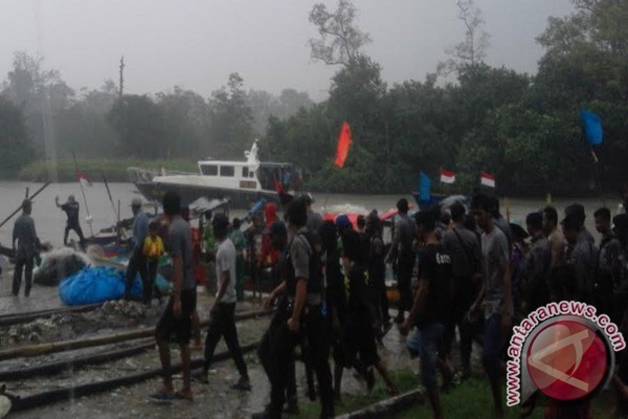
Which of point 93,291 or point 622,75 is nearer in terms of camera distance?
point 93,291

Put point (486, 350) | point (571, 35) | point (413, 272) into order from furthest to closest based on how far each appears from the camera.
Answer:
1. point (571, 35)
2. point (413, 272)
3. point (486, 350)

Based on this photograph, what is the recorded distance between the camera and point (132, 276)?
37.4 feet

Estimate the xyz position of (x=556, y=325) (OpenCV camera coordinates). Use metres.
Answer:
(0.91, 0.43, 2.98)

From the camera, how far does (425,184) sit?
17.3 m

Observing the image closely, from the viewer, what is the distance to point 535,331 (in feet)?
9.86

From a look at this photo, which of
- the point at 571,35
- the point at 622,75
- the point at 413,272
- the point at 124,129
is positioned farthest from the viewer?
the point at 124,129

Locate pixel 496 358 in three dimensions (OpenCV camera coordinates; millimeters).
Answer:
(1353, 1104, 5898)

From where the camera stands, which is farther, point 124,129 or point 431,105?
point 124,129

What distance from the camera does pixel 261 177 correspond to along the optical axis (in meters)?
33.9

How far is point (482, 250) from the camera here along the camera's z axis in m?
6.18

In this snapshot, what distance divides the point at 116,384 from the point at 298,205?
9.11ft

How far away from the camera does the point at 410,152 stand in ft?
147

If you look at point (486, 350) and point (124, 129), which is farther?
point (124, 129)

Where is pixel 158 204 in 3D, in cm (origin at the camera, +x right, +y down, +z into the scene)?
(-588, -19, 3003)

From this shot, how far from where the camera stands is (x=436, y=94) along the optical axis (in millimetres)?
46344

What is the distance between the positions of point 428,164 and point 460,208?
1487 inches

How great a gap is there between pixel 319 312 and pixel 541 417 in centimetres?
179

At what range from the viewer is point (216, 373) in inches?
318

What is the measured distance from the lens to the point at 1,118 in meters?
50.0

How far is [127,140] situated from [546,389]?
5675 cm

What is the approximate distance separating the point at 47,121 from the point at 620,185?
29.6 metres

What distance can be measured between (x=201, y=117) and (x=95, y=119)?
11.9 meters
